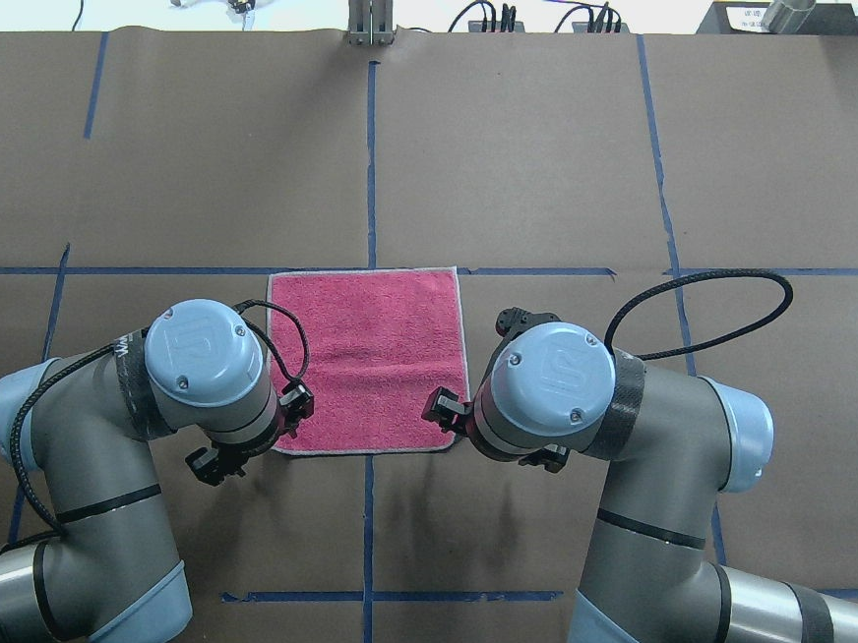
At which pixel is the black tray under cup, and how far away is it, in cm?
(723, 18), 110.3 cm
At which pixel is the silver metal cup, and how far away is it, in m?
(782, 17), 1.079 m
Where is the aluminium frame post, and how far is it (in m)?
(369, 22), 0.989 m
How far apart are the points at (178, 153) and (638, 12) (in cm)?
83.0
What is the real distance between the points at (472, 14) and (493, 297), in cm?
57.7
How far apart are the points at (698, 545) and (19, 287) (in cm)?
83.3
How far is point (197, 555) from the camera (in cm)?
76.8
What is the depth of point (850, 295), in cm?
89.1
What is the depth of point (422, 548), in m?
0.775
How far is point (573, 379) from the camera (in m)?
0.456
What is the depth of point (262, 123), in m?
0.981
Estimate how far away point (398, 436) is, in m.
0.818
